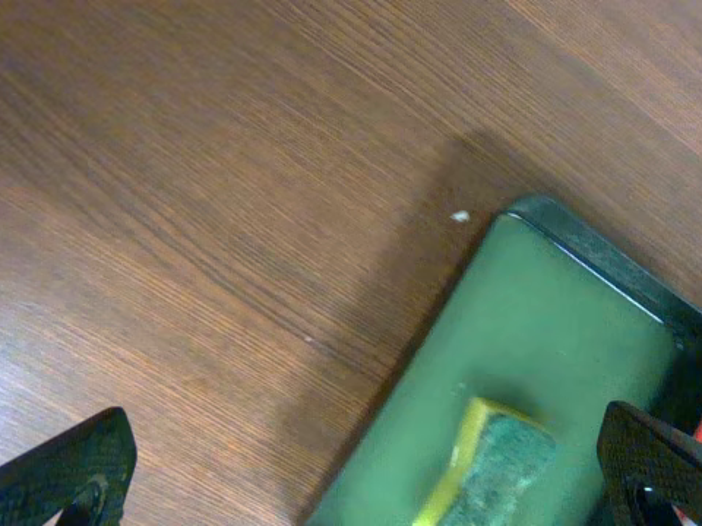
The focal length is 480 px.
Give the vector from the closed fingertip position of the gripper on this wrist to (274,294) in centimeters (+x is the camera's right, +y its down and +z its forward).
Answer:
(-5.0, -1.5, 20.1)

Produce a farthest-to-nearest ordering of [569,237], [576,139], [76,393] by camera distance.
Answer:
[576,139], [569,237], [76,393]

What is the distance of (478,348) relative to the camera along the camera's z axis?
311 millimetres

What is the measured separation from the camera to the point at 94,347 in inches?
11.07

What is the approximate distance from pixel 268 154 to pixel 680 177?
11.73 inches

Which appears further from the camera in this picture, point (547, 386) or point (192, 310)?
point (547, 386)

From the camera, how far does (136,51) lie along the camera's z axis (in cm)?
29.0

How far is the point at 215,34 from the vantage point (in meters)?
0.297

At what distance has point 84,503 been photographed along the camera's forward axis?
0.083 m

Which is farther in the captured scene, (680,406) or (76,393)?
(680,406)

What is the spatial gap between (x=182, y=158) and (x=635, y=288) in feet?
1.007

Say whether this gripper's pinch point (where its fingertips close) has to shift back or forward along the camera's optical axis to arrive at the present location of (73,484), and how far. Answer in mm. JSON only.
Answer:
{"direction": "back", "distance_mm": 18}

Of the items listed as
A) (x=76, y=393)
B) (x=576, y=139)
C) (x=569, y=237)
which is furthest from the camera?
(x=576, y=139)

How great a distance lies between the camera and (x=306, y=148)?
0.990 ft

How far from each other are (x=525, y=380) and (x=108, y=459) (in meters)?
0.283

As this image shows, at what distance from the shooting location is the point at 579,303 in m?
0.321

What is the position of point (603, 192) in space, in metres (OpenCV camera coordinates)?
(0.180, -0.050, 0.330)

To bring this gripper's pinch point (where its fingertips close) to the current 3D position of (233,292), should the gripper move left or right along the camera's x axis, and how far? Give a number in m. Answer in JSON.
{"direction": "left", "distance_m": 0.074}

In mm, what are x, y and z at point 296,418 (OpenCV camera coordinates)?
(-34, 97, 296)

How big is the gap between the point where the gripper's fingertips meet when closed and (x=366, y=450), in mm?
221

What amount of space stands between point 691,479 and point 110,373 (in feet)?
0.948

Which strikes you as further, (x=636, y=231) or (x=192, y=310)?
(x=636, y=231)

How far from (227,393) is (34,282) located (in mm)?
127

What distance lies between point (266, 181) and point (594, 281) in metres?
0.232

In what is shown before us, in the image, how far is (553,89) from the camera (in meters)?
0.327

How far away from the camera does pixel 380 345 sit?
304mm

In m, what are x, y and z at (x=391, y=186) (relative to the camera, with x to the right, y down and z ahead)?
(0.027, -0.050, 0.309)
